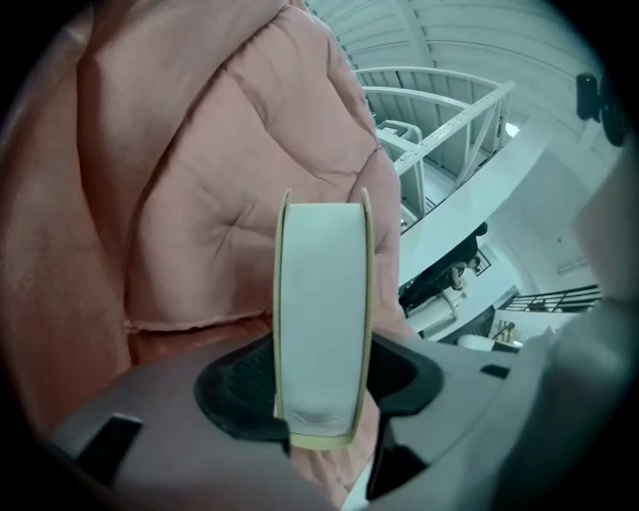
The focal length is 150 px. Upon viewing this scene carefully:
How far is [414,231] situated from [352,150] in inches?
29.35

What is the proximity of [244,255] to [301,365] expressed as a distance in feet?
0.570

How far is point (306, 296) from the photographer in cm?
7.2

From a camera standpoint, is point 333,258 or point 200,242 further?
point 200,242

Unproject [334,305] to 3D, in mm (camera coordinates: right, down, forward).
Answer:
(8, 25, 71)

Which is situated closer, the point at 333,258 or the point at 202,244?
the point at 333,258

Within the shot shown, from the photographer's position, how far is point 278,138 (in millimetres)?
184

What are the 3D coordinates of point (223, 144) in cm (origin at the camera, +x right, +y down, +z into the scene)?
(-10.6, -12.3, 12.7)

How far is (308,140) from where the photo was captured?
21.0 centimetres

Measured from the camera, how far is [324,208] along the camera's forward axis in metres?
0.079

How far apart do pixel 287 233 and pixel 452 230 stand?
107.8 centimetres

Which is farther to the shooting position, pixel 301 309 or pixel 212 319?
pixel 212 319

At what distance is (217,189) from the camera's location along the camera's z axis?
0.469ft

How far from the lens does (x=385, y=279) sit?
1.110 feet

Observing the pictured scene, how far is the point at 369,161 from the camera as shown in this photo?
0.364 metres

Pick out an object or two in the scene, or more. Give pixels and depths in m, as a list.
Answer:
- book [322, 320]: 0.070 m

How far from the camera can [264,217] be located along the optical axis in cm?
21.1

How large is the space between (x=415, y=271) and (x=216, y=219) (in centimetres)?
105.8
